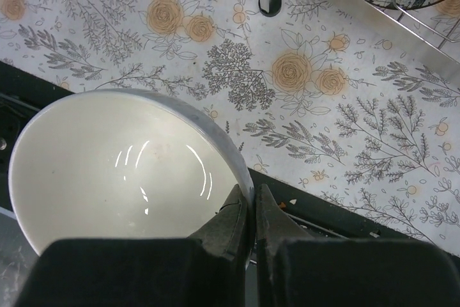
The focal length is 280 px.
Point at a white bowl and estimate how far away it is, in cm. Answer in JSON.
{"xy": [124, 159], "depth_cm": 15.5}
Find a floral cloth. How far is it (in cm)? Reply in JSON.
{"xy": [344, 119], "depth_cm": 28.2}
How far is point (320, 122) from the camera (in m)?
0.285
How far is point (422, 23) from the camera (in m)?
0.266
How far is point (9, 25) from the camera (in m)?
0.308
